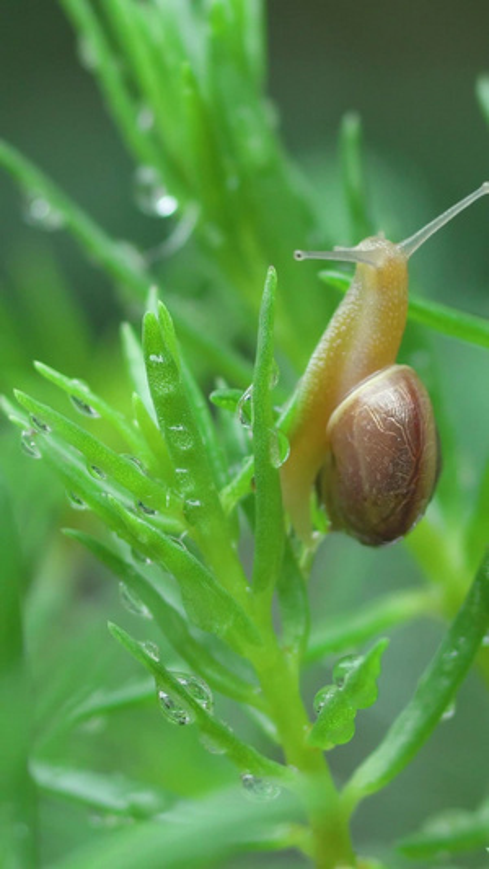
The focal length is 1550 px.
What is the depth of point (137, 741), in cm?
15.2
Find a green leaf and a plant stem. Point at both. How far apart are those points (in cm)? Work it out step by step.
Green leaf: at (268, 454), depth ≈ 10.1 cm
Plant stem: at (305, 758), depth ≈ 10.6 cm
Offset across the image ≈ 2.1 cm
Depth offset = 10.6 - 10.1 = 0.5 cm
Total distance = √(offset across the image² + depth offset²) = √(2.1² + 0.5²) = 2.2 cm
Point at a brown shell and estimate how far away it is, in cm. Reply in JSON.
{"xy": [380, 457], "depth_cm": 11.0}
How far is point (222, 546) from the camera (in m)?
0.11
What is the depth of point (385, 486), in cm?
11.0
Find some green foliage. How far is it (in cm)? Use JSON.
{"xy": [346, 698], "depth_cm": 10.1}
